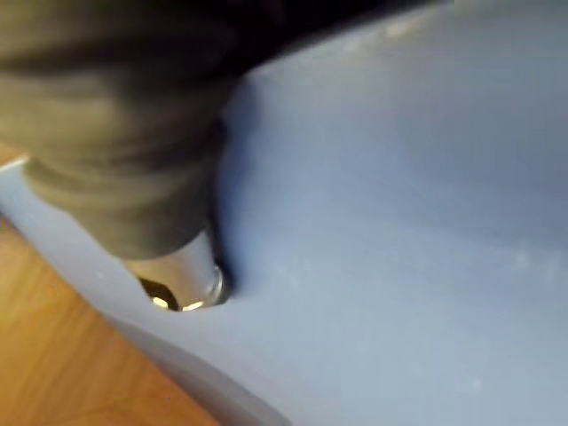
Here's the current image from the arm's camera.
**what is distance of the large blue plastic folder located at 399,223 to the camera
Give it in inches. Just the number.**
2.5

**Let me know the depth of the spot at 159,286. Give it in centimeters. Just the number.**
9.1

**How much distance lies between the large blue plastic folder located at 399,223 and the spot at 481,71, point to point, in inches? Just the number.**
1.3

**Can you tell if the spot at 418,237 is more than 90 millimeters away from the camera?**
no

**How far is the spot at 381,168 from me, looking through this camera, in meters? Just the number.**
0.058

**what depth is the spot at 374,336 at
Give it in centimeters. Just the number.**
8.6

